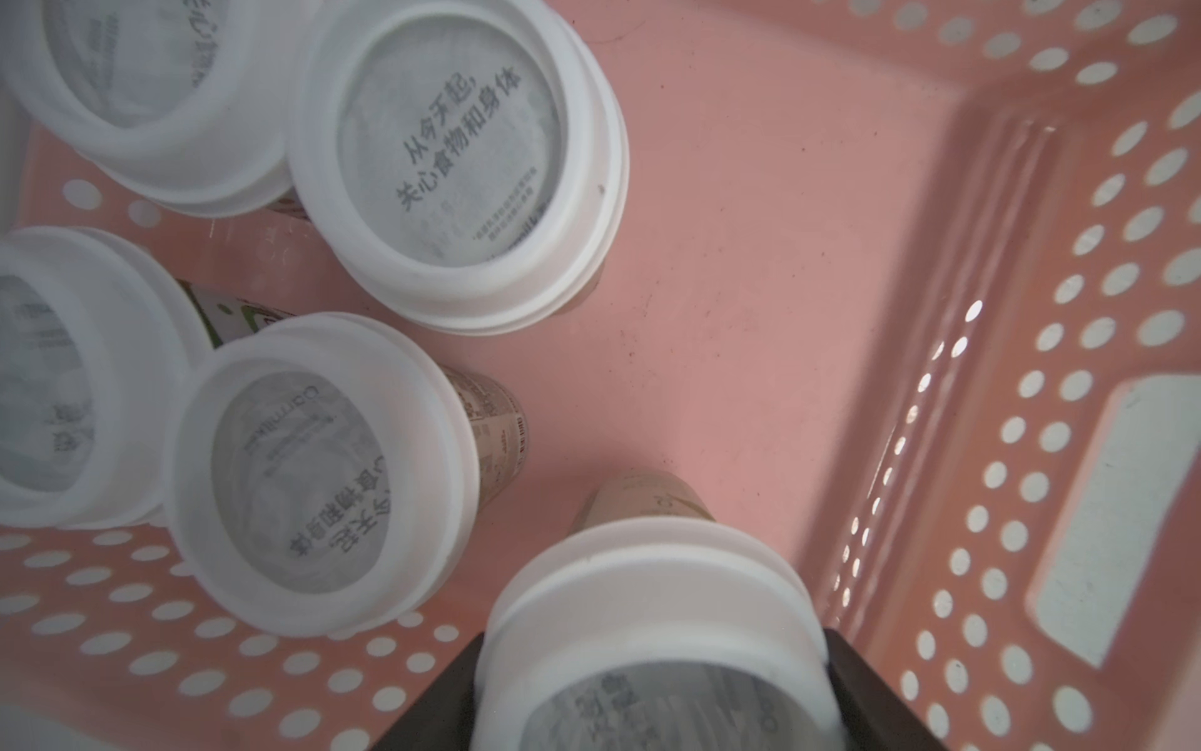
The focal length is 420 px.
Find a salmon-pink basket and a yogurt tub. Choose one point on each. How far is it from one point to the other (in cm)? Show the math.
Salmon-pink basket: pixel (886, 330), depth ≈ 16.0 cm
Yogurt tub: pixel (460, 147), depth ≈ 9.0 cm
Gap across the image ≈ 13.5 cm
Depth gap = 16.0 - 9.0 = 7.0 cm
Straight-line distance = sqrt(gap across the image^2 + depth gap^2) = sqrt(13.5^2 + 7.0^2) = 15.2 cm
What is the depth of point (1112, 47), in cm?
11.9
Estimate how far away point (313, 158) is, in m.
0.091
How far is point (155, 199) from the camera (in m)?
0.103
